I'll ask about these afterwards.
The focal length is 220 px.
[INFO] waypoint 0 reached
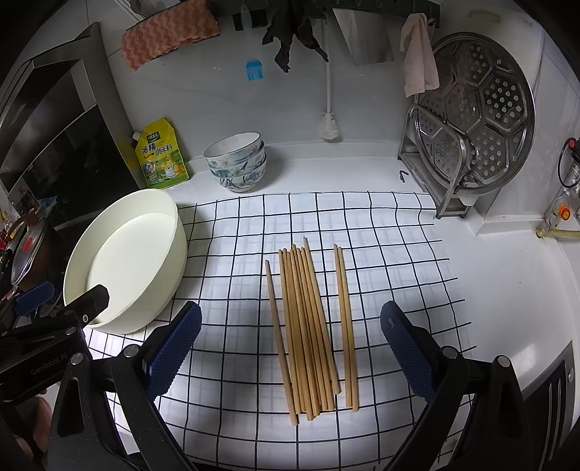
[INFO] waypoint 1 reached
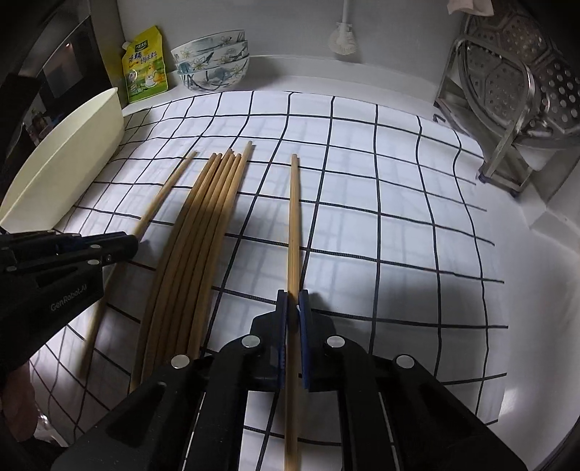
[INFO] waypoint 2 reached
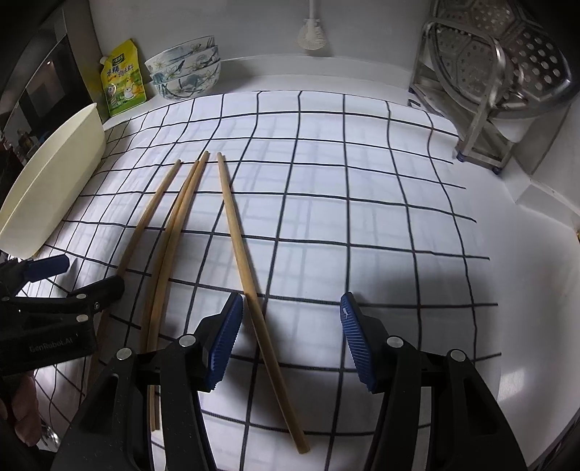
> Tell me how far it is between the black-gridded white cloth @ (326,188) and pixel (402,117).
About 123 mm.
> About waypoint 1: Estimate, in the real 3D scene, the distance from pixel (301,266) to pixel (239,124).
Best guess: 185 mm.
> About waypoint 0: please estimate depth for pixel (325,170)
It's 481 mm away.
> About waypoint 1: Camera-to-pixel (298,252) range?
Maybe 144 mm.
